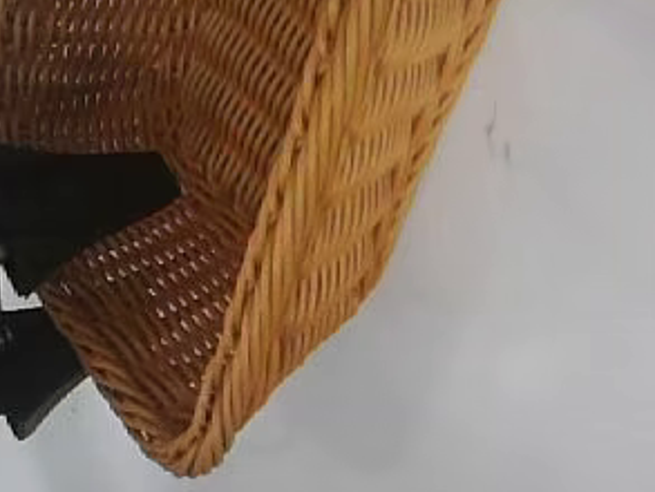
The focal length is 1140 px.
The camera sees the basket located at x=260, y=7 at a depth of 16.2 inches.
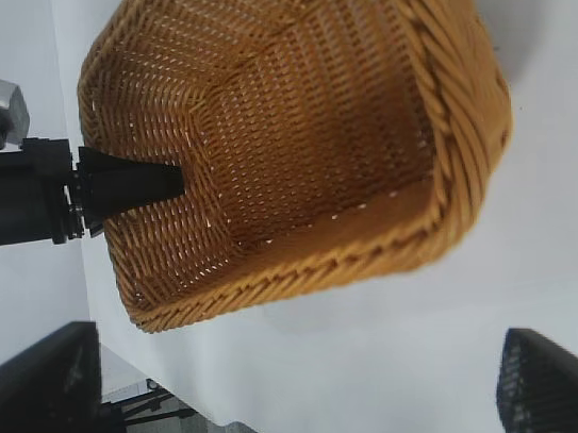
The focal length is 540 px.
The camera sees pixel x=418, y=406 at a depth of 13.8 inches.
